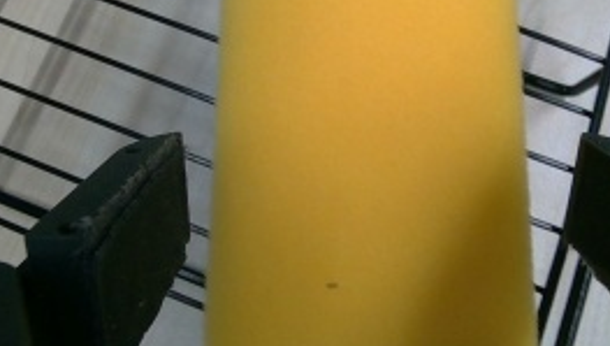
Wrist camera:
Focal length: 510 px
- Is the yellow sponge near (x=369, y=166) nearer the camera than the point at (x=93, y=249), or is it the reverse?
= point at (x=93, y=249)
- Can you tell how far the point at (x=105, y=307) is from the camera? Use centimetres. Just the number.
= 6.8
- How far off is the yellow sponge near (x=369, y=166) from the point at (x=376, y=121)? Use centimetres. Just the number.
= 1.0
- What's the range from the camera to the point at (x=453, y=33)? Use centimetres. Just the number.
= 10.8
- How far does the point at (x=182, y=200) lie from the point of view of this shot? Use centimetres. Just the number.
= 9.4
